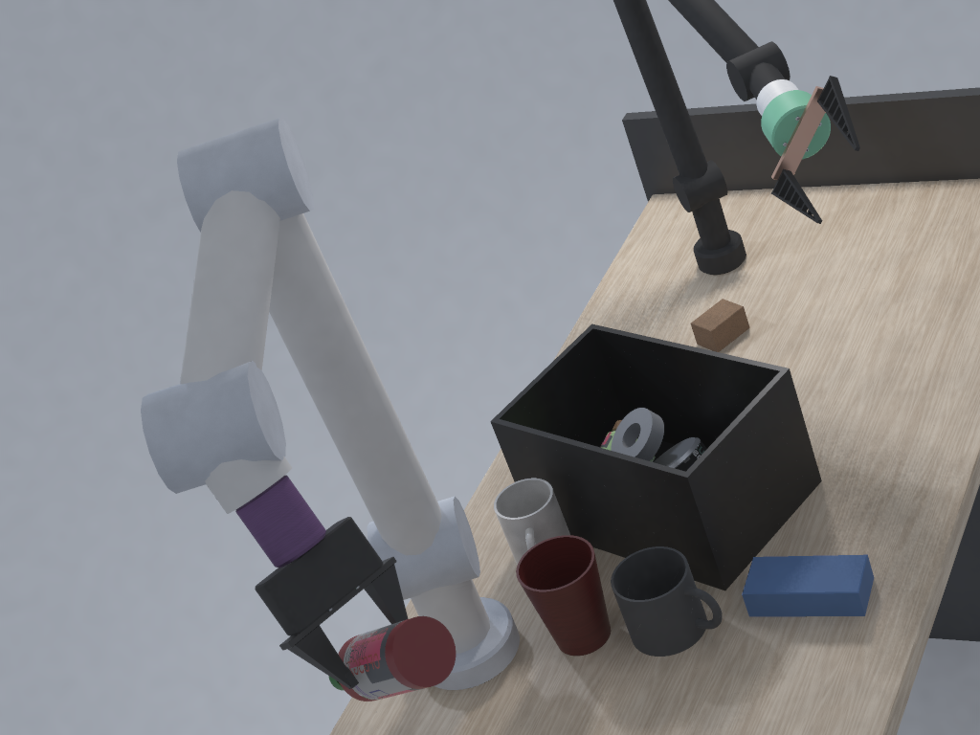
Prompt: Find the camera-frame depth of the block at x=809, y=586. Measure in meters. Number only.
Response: 2.10

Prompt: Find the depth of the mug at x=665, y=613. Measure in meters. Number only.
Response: 2.10

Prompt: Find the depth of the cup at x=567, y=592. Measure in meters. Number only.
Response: 2.11

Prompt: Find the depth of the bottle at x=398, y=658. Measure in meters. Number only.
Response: 1.67

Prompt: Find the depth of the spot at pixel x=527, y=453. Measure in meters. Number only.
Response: 2.29

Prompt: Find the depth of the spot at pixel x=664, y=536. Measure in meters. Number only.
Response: 2.21

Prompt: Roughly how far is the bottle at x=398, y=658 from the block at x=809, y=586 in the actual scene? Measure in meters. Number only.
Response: 0.61

